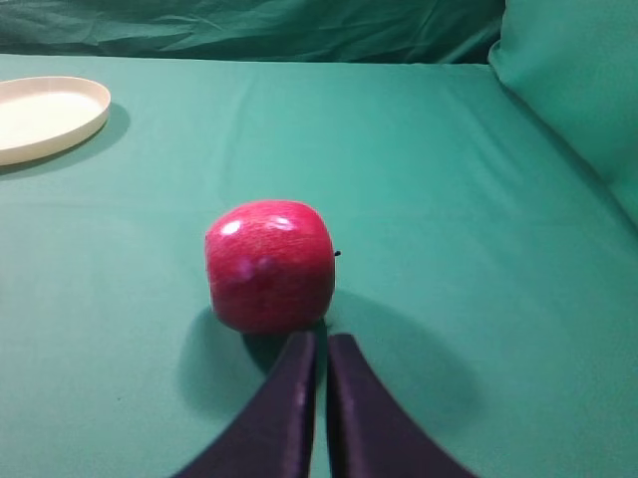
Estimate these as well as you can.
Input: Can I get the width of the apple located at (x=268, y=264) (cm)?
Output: 6.7 cm
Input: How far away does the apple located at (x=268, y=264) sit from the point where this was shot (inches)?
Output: 9.5 in
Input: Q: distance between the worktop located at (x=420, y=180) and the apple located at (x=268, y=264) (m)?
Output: 0.228 m
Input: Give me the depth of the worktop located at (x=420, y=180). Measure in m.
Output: 0.430 m
